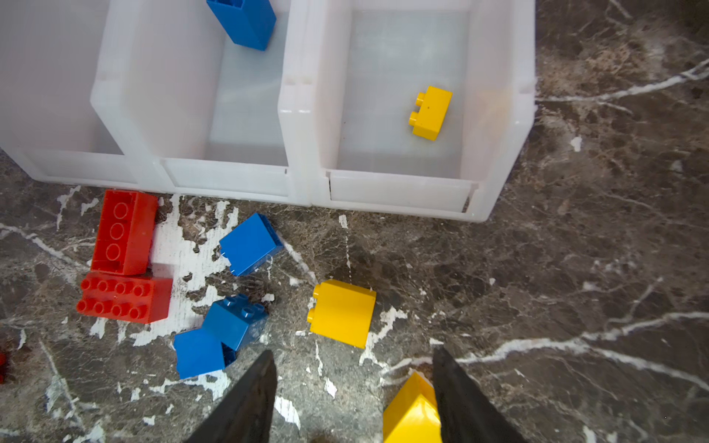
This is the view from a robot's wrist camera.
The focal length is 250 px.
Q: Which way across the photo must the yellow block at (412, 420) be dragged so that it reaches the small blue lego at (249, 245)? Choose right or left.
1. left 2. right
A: 1.
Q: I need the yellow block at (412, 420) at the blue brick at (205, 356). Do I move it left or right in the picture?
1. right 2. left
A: 2.
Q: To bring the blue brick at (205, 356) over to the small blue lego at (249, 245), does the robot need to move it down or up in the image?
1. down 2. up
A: 2.
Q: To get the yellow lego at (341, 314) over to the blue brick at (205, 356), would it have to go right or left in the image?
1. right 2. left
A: 2.
